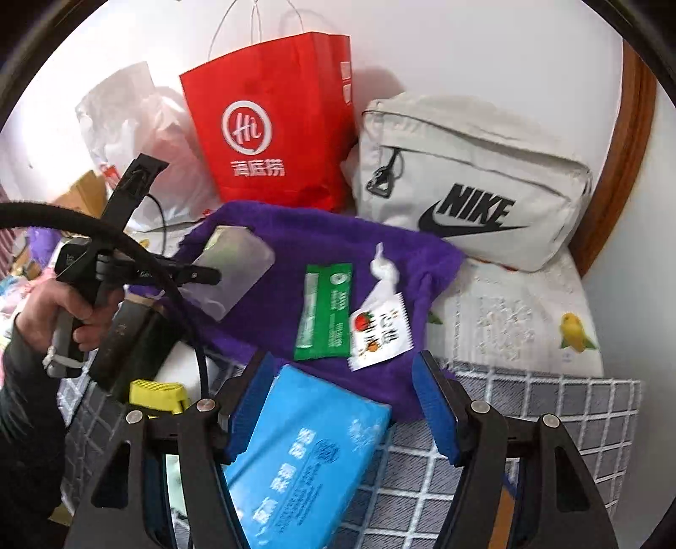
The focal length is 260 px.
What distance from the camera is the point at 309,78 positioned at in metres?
0.221

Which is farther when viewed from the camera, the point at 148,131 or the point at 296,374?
the point at 148,131

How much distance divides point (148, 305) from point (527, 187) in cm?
46.0

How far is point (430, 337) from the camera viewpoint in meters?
0.259

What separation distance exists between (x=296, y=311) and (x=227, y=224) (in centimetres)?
21.0

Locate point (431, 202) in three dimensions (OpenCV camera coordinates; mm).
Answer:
(102, -99, 281)

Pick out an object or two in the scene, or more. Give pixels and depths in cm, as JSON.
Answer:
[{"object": "grey checked blanket", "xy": [528, 414], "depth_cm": 18.0}, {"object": "blue tissue pack", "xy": [303, 460], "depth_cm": 14.1}, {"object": "grey Nike bag", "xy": [464, 181], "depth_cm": 25.9}, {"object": "red paper bag", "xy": [274, 126], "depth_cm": 27.8}, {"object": "green sachet", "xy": [325, 313], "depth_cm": 27.3}]

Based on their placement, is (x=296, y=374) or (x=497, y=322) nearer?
(x=296, y=374)

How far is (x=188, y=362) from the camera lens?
8.59 inches

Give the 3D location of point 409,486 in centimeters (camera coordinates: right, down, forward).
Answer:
(5.5, 16.6, 16.5)

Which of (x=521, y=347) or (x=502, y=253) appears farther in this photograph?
(x=502, y=253)

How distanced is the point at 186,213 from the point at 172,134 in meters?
0.156

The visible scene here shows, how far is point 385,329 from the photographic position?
0.236m

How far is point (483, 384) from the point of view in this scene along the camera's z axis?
0.678 feet

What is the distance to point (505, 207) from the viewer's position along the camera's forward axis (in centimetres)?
25.6

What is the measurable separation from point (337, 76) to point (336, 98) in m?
0.033

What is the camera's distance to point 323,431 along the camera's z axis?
154 mm

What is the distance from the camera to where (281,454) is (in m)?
0.144
